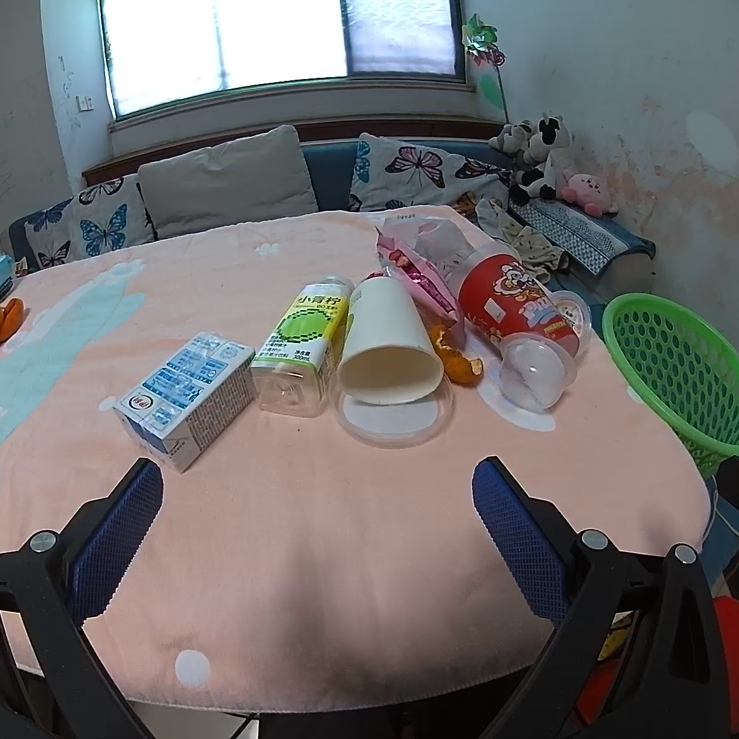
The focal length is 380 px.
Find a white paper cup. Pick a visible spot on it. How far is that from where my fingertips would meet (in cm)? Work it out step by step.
Where the fingertips would meet: pixel (313, 453), depth ≈ 13.1 cm
White paper cup: pixel (387, 343), depth ≈ 24.4 cm
Forward = object depth - fingertip depth = 24.4 - 13.1 = 11.3 cm
Right of the fingertips ≈ 4.8 cm
Down from the fingertips ≈ -4.1 cm
Distance = √(forward² + right² + down²) = √(11.3² + 4.8² + (-4.1)²) = 12.9 cm
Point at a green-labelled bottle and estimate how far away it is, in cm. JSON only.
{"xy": [306, 343], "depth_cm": 29.3}
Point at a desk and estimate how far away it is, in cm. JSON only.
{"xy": [315, 583], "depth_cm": 18.6}
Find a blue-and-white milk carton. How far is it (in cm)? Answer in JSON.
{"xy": [185, 397], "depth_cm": 26.4}
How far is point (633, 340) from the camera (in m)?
0.396
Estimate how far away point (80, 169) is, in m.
1.414
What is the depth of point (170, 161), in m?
1.180
